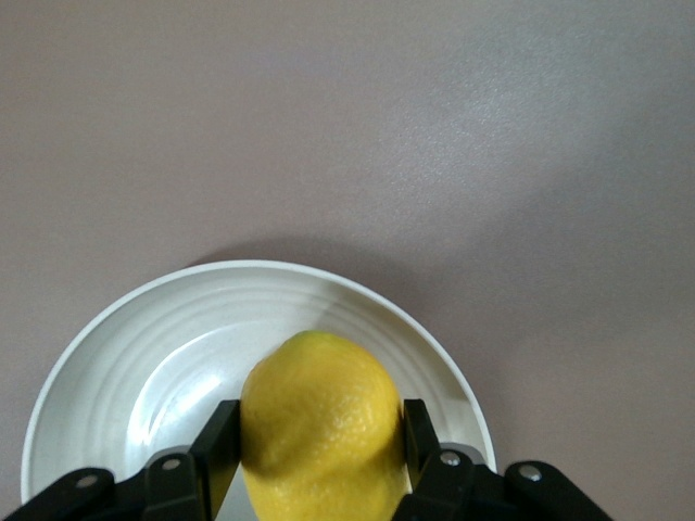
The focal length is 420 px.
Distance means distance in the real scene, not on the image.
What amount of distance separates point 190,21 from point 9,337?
0.17 m

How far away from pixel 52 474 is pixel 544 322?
227mm

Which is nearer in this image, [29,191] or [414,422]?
[414,422]

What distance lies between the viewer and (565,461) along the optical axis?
19.6 cm

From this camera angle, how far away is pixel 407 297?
19.3 centimetres

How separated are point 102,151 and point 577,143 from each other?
215 mm

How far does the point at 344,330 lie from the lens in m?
0.18

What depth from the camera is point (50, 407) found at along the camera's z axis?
175mm

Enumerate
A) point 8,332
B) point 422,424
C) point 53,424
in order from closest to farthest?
1. point 422,424
2. point 53,424
3. point 8,332

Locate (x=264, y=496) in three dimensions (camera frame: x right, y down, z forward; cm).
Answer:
(-2.8, 7.6, 13.5)

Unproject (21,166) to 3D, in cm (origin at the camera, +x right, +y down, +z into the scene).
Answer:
(-15.3, -4.5, 19.4)

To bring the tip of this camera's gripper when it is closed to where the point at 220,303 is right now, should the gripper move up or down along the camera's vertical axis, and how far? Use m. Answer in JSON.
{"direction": "up", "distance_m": 0.042}

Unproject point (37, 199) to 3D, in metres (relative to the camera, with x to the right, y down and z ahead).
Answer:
(-0.146, -0.030, 0.195)

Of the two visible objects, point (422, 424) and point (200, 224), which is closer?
point (422, 424)

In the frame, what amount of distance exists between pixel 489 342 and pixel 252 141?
142 millimetres

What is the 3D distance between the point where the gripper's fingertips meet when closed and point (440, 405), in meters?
0.05

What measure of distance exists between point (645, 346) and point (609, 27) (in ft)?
0.47

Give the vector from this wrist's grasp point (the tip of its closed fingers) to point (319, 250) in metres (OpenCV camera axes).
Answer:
(-0.003, -0.065, 0.029)

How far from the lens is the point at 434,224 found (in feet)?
0.62

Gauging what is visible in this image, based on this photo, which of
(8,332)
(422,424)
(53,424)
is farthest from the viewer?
(8,332)

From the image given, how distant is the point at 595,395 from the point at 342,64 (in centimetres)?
19.0

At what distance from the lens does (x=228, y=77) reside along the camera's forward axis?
18.8 centimetres

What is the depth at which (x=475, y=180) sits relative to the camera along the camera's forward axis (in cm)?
18.8

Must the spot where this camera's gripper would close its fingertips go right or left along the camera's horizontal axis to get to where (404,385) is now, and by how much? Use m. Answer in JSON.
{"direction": "right", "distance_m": 0.035}

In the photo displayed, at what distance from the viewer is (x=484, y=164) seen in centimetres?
18.7

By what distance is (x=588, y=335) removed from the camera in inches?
7.52
